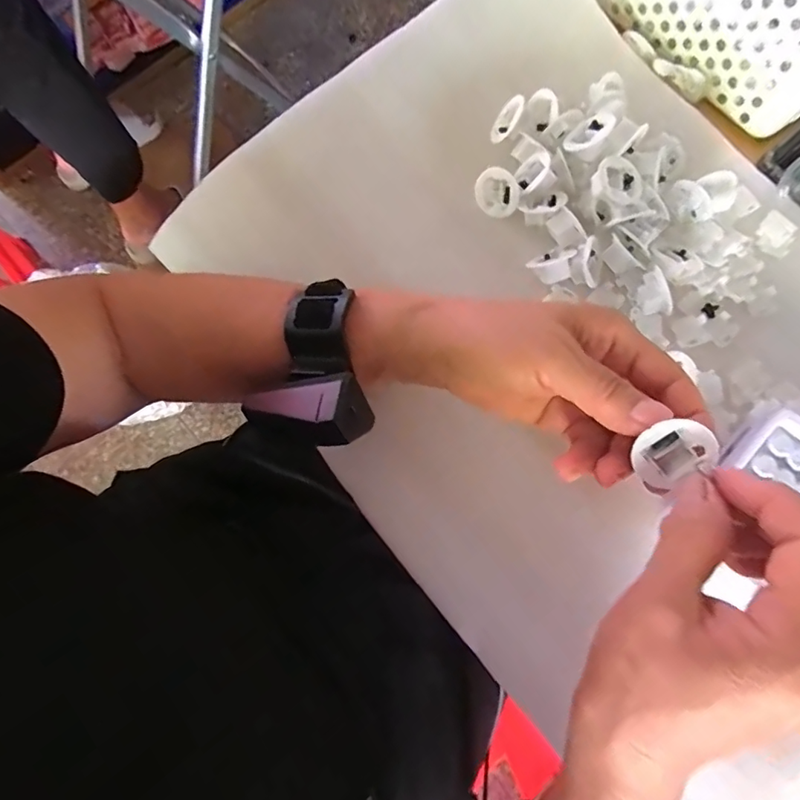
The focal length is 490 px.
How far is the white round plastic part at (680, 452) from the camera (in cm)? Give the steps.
Edge pixels: (634, 472), (713, 432)
True size ≈ 3.8 cm
Size in pixels = √((713 - 634)² + (472 - 432)²) = 89 px
Depth = focal length × true size / size in pixels = 490 × 3.8 / 89 = 20.9 cm
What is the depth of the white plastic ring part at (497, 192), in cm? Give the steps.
Edge pixels: (497, 166), (497, 218)
True size ≈ 3.6 cm
Size in pixels = 218 - 166 = 52 px
Depth = focal length × true size / size in pixels = 490 × 3.6 / 52 = 33.9 cm
